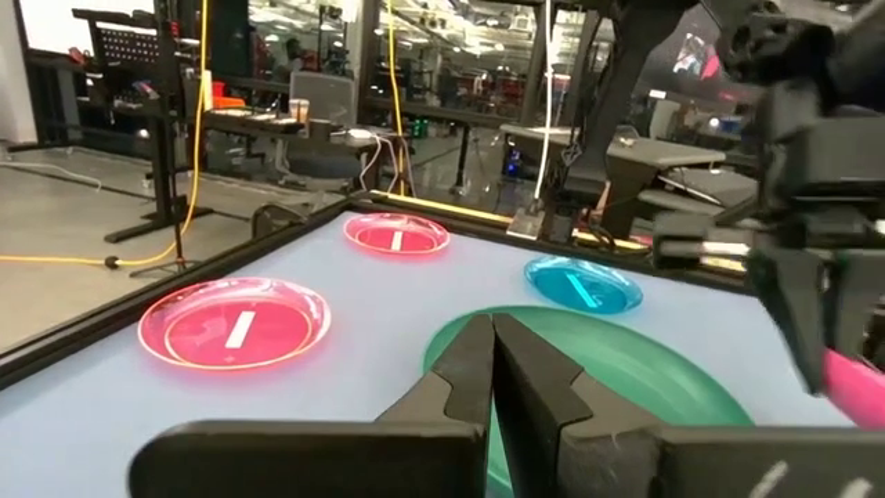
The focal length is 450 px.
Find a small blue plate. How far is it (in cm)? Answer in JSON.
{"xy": [588, 288], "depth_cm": 59.3}
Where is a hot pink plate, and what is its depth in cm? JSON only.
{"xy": [235, 324], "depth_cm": 40.4}
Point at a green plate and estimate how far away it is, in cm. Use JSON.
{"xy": [625, 360], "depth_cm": 39.4}
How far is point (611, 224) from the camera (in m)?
1.053
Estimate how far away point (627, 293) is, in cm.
57.8
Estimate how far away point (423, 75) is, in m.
3.437
